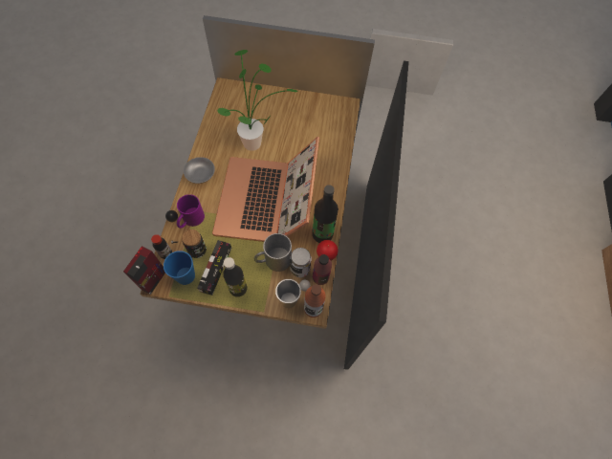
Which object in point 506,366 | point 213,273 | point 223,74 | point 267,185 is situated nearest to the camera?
point 213,273

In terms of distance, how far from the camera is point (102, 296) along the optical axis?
2090 millimetres

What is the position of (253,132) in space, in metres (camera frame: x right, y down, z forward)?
(-0.195, -0.364, 1.597)

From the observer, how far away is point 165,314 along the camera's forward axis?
2.061m

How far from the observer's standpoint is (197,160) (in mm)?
1616

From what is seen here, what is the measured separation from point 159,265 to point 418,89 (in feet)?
6.736

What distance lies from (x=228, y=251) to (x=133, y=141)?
1435 mm

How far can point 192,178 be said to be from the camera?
5.242ft

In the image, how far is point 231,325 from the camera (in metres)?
2.046

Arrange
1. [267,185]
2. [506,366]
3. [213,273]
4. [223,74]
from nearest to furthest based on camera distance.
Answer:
[213,273] → [267,185] → [223,74] → [506,366]

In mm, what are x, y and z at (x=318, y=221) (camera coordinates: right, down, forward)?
(41, -26, 1364)

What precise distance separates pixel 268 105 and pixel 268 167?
0.319 metres

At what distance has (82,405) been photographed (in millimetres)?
1871

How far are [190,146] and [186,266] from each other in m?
1.262

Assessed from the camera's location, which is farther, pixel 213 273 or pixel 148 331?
pixel 148 331

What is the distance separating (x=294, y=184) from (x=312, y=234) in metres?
0.191

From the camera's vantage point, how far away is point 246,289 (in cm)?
140.2

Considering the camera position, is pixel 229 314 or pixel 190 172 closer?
pixel 190 172

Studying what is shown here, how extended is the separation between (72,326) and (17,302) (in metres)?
0.310

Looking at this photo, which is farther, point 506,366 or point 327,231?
point 506,366

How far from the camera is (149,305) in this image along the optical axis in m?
2.078

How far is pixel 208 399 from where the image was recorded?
1.898m

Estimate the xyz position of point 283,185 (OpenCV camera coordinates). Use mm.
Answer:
(-84, -166, 1588)
